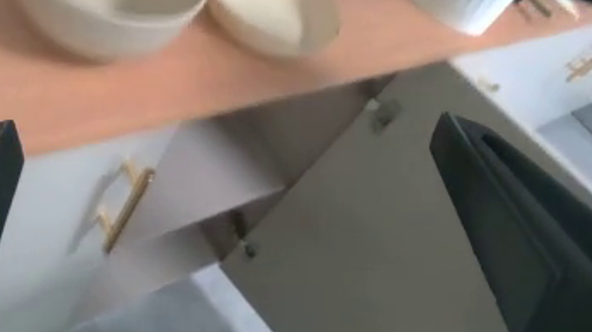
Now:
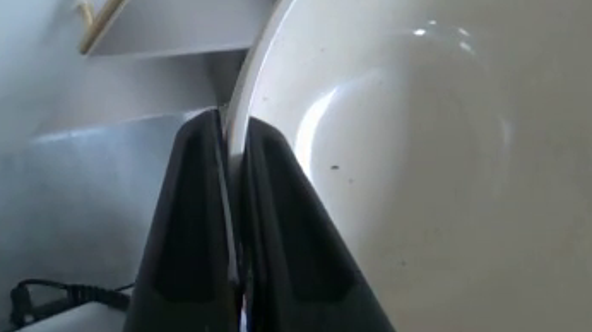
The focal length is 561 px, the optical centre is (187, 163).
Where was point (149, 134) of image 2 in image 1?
[162, 302]
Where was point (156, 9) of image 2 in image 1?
[151, 196]
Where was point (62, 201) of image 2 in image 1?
out of view
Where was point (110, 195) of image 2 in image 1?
out of view
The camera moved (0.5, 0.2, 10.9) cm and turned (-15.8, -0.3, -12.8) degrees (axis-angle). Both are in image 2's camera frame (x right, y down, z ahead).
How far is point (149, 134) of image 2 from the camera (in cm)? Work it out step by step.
Match in image 1: (162, 302)
Lens distortion: small
Corrected for the turn = (162, 302) rotated by (15.8, 0.3, 12.8) degrees = (153, 137)
Shift in x = 153 - 149 = 4 px, too small to triangulate
Depth by eye: about 109.2 cm
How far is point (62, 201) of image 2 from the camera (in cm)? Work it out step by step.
Match in image 1: out of view, so can't triangulate
Depth by eye: about 98.0 cm
